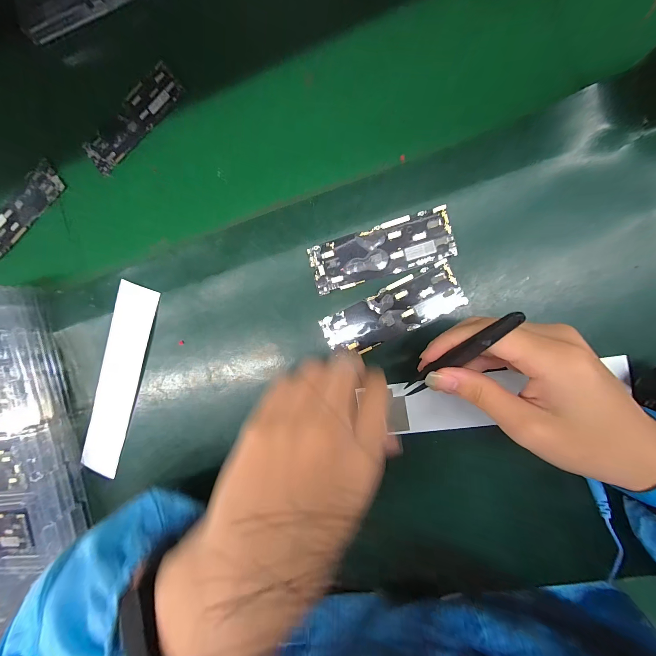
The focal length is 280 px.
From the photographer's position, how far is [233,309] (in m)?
0.276

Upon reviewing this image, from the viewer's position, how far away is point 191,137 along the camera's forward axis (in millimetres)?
290

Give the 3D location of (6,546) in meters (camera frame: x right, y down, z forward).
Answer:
(-0.359, 0.244, 0.310)

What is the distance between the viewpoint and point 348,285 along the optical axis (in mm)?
254

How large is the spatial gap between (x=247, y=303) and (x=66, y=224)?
23.5 cm

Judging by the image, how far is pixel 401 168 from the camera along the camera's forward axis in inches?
9.51

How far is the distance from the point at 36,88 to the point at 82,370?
15.75 inches

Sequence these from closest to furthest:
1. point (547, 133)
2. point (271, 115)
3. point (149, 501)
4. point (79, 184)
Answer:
1. point (149, 501)
2. point (547, 133)
3. point (271, 115)
4. point (79, 184)

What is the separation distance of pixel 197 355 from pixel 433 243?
251 mm

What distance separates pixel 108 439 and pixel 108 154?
1.027 feet

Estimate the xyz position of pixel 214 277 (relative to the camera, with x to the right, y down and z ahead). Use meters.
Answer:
(-0.112, -0.050, 0.275)

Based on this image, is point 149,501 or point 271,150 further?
point 271,150

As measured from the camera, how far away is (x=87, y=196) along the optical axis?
1.005 ft

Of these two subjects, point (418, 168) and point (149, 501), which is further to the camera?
point (418, 168)

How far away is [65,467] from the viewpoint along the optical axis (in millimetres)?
301

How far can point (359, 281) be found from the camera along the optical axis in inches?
9.94

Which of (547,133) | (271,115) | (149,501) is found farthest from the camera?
(271,115)

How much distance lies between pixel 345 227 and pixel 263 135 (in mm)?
138

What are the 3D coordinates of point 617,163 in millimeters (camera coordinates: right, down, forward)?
(227, -129, 218)

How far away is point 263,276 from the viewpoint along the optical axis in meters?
0.267

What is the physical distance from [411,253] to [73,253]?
1.219ft

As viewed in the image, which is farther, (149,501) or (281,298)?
(281,298)

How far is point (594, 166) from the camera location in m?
0.220
